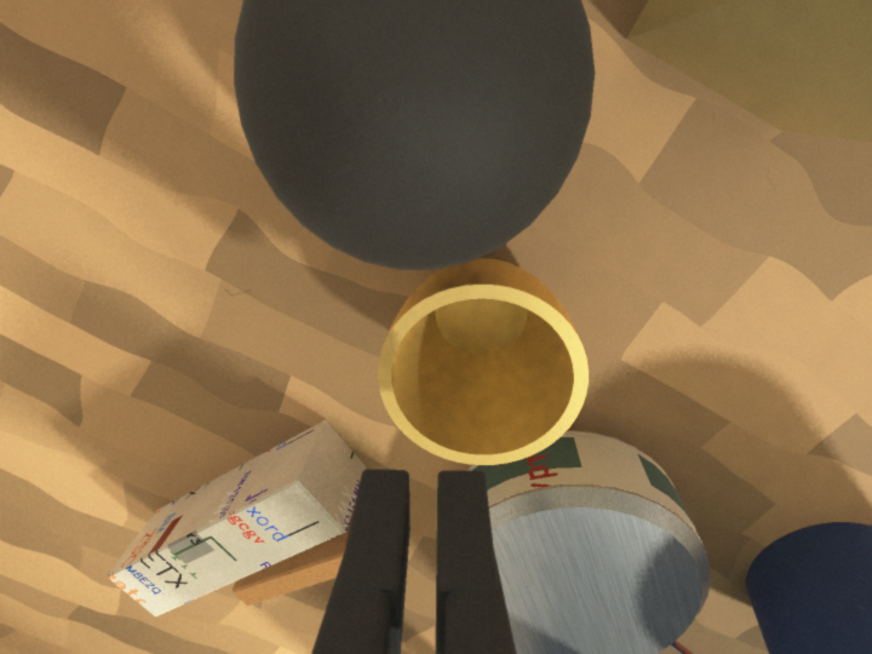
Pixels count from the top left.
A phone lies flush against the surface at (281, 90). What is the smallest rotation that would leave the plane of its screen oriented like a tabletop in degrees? 29
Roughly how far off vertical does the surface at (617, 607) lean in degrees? 90
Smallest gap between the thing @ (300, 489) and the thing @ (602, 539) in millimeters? 33
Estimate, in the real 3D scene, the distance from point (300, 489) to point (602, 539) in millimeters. 91
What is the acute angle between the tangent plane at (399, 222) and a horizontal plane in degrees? 36
